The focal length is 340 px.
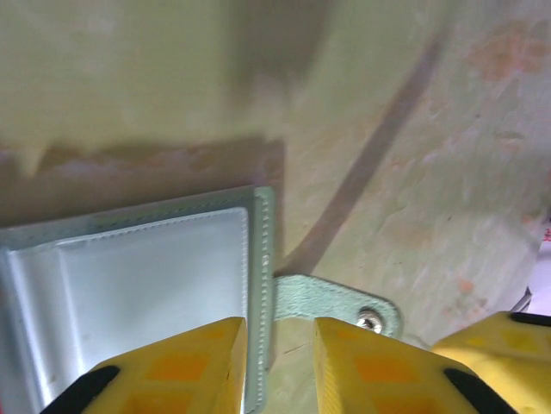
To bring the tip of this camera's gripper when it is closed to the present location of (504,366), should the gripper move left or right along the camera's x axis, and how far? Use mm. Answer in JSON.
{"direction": "right", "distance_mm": 66}

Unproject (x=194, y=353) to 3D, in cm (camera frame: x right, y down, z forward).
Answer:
(-1.7, 3.1, 7.1)

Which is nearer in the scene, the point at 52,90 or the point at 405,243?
the point at 52,90

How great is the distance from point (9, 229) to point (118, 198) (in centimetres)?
2.5

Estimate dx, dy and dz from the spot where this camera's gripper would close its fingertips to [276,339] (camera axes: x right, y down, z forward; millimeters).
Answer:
(-1, 30, 57)

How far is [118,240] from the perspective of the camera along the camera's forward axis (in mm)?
86

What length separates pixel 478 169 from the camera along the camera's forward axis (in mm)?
251

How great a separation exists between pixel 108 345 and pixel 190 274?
0.095 feet

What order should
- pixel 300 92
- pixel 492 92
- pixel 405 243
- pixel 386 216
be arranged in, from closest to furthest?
pixel 300 92
pixel 386 216
pixel 405 243
pixel 492 92

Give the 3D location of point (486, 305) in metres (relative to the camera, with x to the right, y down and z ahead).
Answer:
(0.244, 0.114, 0.387)

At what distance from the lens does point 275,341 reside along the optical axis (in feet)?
0.499

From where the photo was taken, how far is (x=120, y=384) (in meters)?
0.059

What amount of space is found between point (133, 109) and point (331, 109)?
76 mm

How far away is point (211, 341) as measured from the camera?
0.246 ft

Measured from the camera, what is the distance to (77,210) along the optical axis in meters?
0.086

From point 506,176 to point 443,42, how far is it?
0.606ft

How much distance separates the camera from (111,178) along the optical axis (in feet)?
0.291

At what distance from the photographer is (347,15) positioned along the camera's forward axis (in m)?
0.125

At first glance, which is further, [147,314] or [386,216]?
[386,216]

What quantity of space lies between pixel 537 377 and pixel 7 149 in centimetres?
15.0

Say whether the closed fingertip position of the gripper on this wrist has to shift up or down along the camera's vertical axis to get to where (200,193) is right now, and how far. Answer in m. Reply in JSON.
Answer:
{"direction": "up", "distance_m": 0.034}

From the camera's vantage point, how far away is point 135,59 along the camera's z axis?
8.4cm

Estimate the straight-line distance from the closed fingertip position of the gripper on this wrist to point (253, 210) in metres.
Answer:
0.035

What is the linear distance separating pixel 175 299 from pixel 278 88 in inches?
3.00

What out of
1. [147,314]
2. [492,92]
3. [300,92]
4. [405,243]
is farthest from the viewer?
[492,92]

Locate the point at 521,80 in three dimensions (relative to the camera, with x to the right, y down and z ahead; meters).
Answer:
(0.189, -0.097, 0.257)

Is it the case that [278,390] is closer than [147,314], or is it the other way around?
[147,314]
